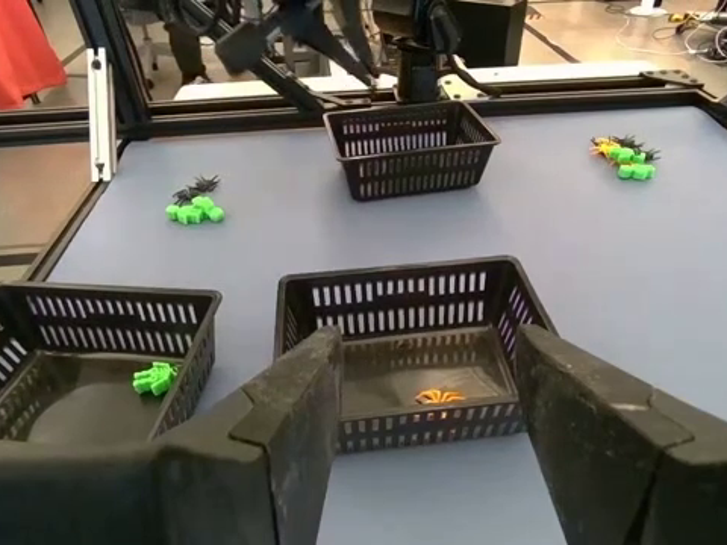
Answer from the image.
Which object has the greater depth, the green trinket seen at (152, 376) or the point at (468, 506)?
It's the green trinket seen at (152, 376).
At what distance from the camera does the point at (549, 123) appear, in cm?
The camera is 60.4 centimeters from the point at (549, 123).
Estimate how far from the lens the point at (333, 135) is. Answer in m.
It's about 0.480 meters away.
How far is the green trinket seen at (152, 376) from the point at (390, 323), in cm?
Best guess: 15.4 centimeters.
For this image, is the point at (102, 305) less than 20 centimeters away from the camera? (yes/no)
no
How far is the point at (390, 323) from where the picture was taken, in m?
Roughly 0.334 meters from the viewpoint.
